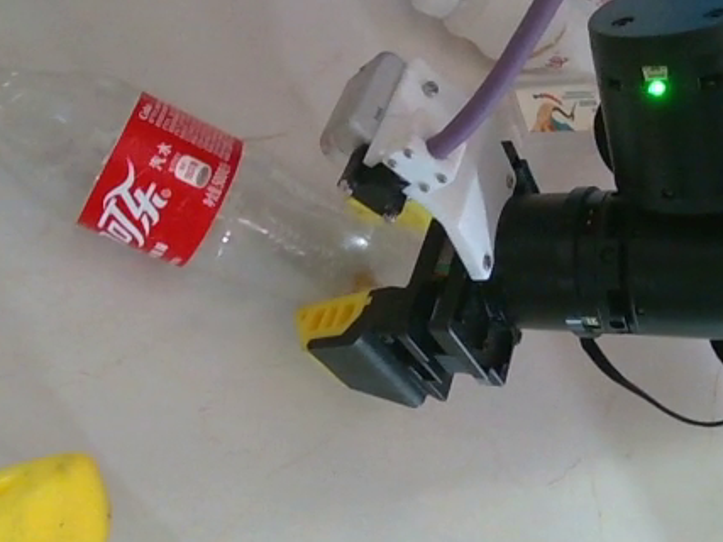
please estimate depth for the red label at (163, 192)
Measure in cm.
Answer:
26.5 cm
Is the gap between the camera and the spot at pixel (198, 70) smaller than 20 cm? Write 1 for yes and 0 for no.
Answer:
0
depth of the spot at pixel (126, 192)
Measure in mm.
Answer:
262 mm
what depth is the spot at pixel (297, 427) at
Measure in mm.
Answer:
327 mm
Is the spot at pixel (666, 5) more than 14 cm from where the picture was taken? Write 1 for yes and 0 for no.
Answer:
1
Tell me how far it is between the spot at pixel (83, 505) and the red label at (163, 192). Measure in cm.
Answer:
18.5 cm
